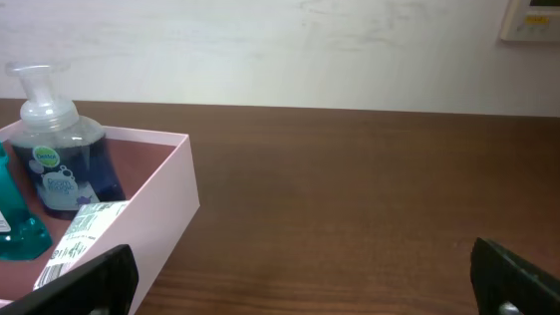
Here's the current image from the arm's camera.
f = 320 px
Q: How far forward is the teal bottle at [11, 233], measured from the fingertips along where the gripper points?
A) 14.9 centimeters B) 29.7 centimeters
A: A
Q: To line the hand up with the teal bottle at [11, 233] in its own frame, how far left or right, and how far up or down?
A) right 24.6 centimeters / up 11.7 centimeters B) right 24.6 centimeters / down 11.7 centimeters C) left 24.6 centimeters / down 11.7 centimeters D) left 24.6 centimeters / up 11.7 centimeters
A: C
